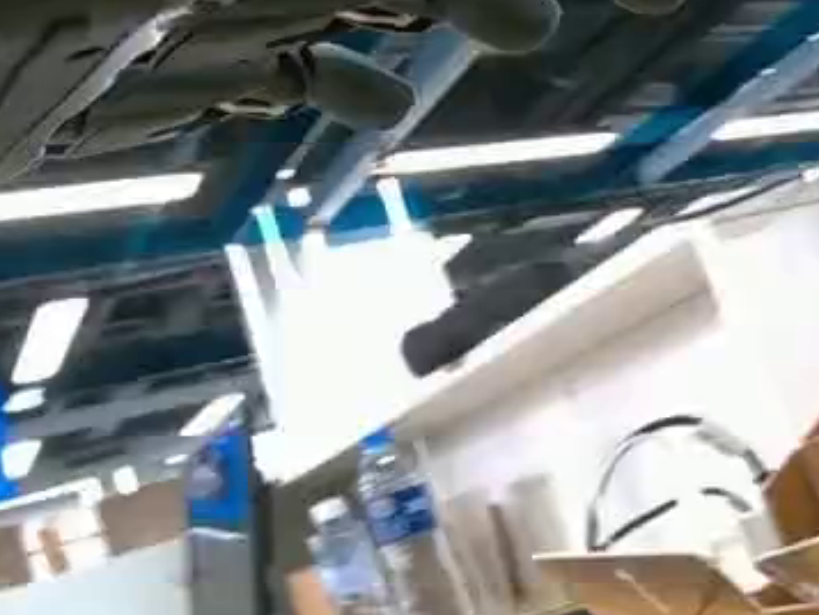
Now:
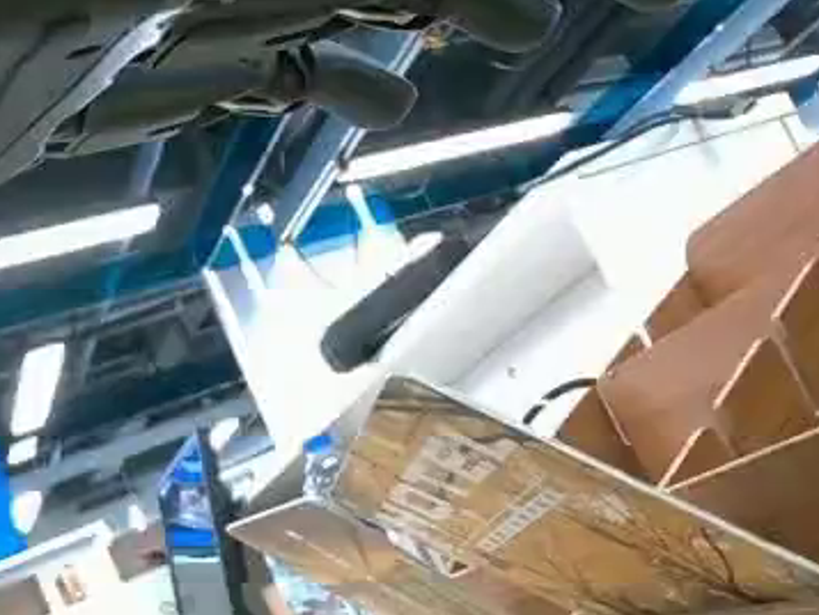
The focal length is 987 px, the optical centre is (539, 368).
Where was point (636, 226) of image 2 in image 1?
[760, 275]
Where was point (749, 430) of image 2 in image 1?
out of view
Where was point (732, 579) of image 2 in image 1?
out of view
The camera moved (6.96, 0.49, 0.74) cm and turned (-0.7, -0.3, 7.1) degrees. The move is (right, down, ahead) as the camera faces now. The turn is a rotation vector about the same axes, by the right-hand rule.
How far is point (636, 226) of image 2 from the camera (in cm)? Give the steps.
In image 1: (760, 275)
Lens distortion: small
Corrected for the turn = (760, 275) rotated by (0.7, 0.3, -7.1) degrees = (752, 236)
Disparity in x = 752 - 636 = 116 px
Pixels from centre = 752 - 539 = 213 px
Depth = (focal length * move right - pixels from centre * move ahead) / disparity = (987 * 6.96 - 213 * 0.74) / 116 = (6869.52 - 157.62) / 116 = 6711.9 / 116 = 57.9 cm
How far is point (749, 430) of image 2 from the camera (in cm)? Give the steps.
In image 1: out of view, so can't triangulate
Estimated depth: about 19.4 cm
